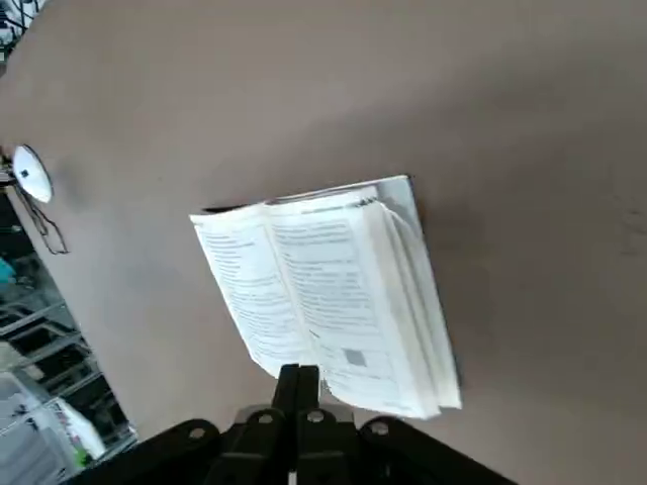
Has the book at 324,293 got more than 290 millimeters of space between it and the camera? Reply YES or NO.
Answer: YES
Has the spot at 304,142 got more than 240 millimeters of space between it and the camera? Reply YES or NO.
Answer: YES
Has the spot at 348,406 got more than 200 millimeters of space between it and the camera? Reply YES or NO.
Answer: YES
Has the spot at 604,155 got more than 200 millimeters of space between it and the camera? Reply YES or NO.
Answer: YES
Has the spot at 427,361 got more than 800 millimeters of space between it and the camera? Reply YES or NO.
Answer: NO
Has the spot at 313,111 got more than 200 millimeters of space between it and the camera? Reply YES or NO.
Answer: YES
